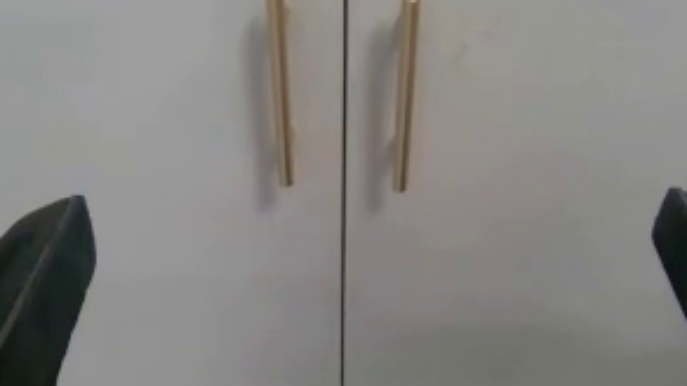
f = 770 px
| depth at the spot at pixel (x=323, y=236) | 23.5 in |
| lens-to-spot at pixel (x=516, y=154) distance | 21.3 in |
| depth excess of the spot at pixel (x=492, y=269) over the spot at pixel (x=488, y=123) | 3.6 in |
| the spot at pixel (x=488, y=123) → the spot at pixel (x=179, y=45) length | 8.3 in |
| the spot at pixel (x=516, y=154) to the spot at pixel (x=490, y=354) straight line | 8.9 in |
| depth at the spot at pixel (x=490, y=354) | 26.9 in |
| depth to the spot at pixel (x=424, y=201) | 22.4 in |
